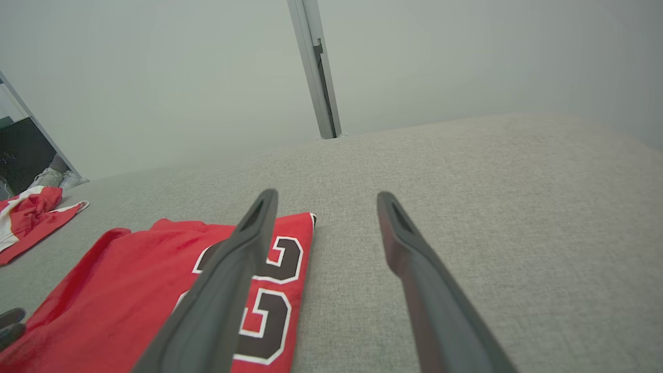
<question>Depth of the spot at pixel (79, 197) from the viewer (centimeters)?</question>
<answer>Close to 47.4cm.</answer>
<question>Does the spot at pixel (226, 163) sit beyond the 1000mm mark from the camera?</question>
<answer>nope</answer>
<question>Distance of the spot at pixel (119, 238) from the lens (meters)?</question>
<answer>Somewhere near 0.235m.</answer>
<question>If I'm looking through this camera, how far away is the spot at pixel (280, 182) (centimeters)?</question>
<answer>I'd say 33.7cm.</answer>
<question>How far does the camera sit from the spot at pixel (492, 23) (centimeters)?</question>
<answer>It's 54.7cm away.</answer>
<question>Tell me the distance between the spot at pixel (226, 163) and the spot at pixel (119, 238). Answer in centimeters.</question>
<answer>Just about 22.2cm.</answer>
